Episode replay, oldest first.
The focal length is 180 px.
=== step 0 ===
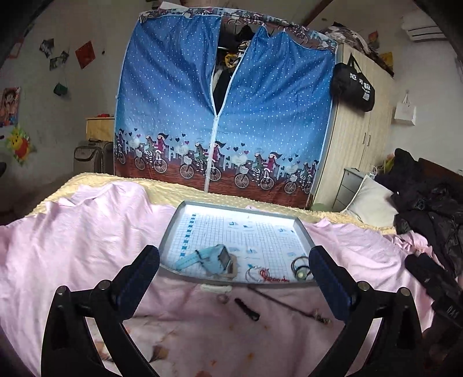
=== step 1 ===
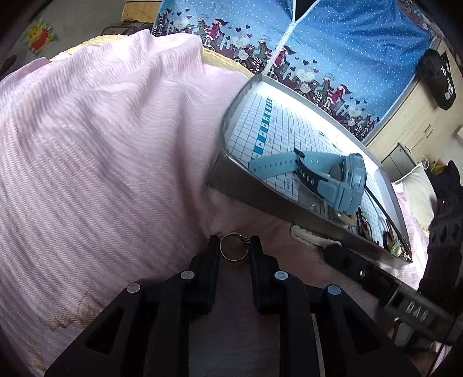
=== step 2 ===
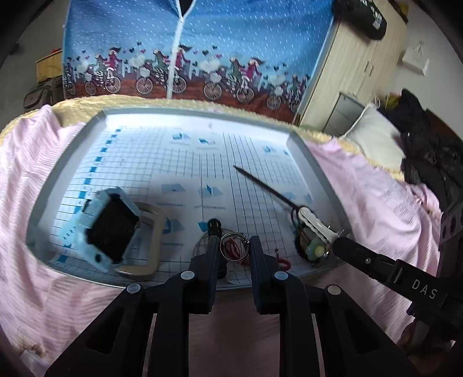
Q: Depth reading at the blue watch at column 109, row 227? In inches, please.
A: 3.4
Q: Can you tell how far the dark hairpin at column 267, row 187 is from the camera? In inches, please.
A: 8.7
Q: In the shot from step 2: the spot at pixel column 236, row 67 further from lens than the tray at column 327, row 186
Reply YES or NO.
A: YES.
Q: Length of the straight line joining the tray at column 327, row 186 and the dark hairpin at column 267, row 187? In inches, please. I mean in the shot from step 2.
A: 3.5
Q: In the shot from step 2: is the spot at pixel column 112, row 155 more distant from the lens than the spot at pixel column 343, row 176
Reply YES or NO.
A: NO.
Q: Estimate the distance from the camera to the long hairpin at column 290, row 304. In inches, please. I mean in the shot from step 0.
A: 10.5
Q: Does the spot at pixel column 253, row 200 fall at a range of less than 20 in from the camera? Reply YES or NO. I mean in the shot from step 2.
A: YES.
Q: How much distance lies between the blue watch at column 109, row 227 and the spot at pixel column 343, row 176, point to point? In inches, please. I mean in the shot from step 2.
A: 12.6
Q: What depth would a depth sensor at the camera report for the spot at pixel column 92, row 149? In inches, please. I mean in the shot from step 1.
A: 3.2
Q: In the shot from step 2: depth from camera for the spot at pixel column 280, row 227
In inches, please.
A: 7.5
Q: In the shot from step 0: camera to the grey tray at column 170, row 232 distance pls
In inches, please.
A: 14.8
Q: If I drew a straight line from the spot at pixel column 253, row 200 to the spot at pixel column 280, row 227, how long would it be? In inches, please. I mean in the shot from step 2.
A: 1.8
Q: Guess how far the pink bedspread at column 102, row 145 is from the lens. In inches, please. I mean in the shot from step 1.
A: 3.4
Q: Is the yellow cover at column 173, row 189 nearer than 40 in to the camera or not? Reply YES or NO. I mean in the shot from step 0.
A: YES.
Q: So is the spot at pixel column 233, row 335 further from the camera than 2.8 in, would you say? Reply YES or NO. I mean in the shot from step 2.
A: YES.
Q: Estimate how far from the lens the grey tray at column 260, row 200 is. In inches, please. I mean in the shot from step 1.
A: 4.9
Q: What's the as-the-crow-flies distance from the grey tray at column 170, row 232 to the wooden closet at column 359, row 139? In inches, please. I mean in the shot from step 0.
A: 57.7
